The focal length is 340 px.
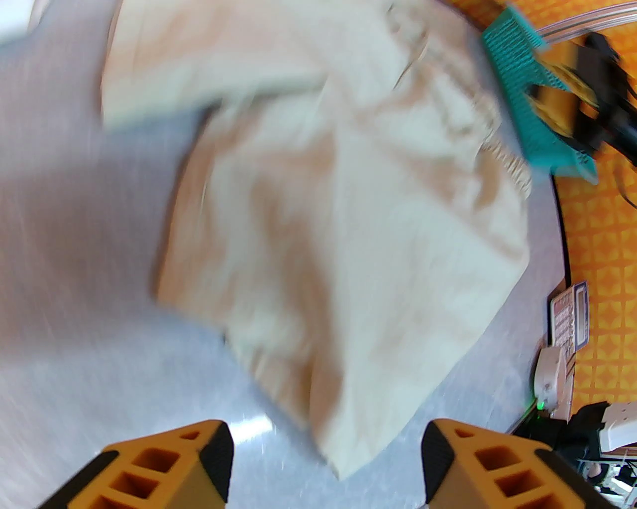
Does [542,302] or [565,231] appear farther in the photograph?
[565,231]

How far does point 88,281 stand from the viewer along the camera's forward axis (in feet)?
0.473

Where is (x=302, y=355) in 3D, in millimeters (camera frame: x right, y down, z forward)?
(-10, 55, 195)

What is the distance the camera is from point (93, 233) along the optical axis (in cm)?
14.7

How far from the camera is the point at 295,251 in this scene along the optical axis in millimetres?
201

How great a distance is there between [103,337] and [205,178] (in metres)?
0.109

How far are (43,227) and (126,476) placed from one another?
14.9 cm

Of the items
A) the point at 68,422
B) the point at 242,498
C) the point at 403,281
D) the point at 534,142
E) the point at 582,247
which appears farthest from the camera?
the point at 582,247

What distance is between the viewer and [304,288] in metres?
0.199

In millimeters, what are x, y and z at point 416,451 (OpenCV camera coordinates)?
(90, 173, 261)

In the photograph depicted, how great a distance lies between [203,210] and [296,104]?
107 millimetres

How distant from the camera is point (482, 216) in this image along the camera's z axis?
11.36 inches

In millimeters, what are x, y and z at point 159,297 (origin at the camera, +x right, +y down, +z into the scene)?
(-87, 18, 164)

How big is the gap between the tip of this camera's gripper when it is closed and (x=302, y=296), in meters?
0.110

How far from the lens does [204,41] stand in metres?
0.184

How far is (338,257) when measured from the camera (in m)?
0.214

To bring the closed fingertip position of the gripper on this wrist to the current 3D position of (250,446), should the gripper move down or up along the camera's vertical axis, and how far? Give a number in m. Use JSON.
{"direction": "down", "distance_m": 0.070}

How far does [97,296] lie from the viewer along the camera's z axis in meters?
0.146

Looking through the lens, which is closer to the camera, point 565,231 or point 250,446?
point 250,446

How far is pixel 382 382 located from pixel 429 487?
14.3 cm

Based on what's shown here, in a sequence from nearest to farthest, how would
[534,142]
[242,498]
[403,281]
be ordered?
[242,498] < [403,281] < [534,142]

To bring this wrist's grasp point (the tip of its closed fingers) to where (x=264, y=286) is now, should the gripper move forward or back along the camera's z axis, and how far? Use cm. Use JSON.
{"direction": "forward", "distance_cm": 10.1}

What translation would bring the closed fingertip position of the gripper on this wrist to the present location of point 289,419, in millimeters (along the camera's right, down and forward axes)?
(-14, 56, 111)

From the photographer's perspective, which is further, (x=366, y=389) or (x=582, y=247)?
(x=582, y=247)

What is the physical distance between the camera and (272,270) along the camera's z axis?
19.5cm

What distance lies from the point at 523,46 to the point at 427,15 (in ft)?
0.611

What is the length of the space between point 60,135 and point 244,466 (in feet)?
0.770
